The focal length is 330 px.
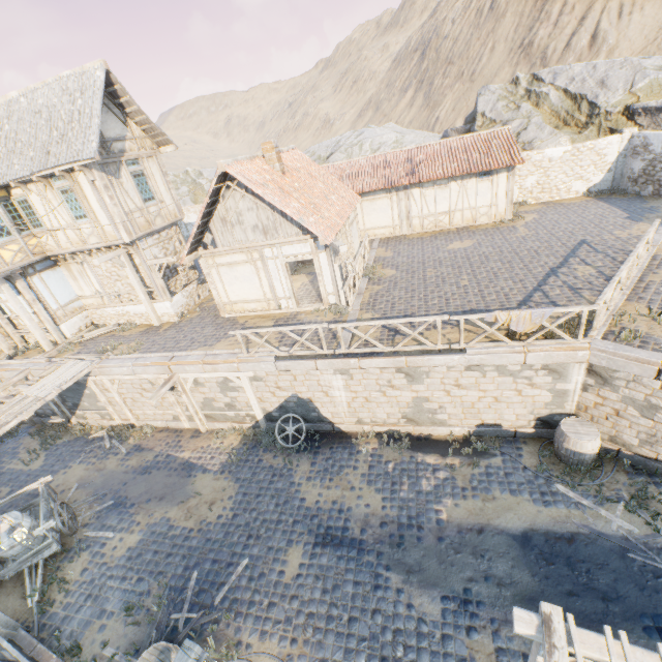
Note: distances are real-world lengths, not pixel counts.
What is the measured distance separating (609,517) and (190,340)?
14485 millimetres

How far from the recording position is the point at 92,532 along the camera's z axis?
35.1ft

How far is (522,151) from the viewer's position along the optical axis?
21.5m

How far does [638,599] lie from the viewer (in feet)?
22.4

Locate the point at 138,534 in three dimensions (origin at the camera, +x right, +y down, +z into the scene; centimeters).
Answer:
(-601, 634, 1032)

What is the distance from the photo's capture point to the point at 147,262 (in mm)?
14594

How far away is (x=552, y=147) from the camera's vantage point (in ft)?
67.3

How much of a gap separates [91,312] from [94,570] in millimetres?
11872

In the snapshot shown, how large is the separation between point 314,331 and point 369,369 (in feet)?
9.35

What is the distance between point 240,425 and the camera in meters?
13.3

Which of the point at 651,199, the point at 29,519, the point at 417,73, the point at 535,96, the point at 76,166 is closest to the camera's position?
the point at 29,519

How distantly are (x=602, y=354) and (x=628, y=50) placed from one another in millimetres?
43096

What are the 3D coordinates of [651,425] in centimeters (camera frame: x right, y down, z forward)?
(816, 241, 844)

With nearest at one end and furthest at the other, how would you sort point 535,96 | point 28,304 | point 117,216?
point 117,216 → point 28,304 → point 535,96

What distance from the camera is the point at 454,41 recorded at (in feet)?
172

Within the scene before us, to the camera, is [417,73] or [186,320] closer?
[186,320]

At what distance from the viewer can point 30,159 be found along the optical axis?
41.1ft

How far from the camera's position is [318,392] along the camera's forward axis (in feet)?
37.9

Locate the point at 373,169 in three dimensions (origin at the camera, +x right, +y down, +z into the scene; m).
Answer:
(2.61, -9.83, 20.11)

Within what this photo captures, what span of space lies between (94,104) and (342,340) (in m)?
12.4

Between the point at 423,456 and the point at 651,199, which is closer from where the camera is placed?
the point at 423,456

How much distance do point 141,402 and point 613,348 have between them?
16415 mm

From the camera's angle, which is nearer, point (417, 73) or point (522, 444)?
point (522, 444)
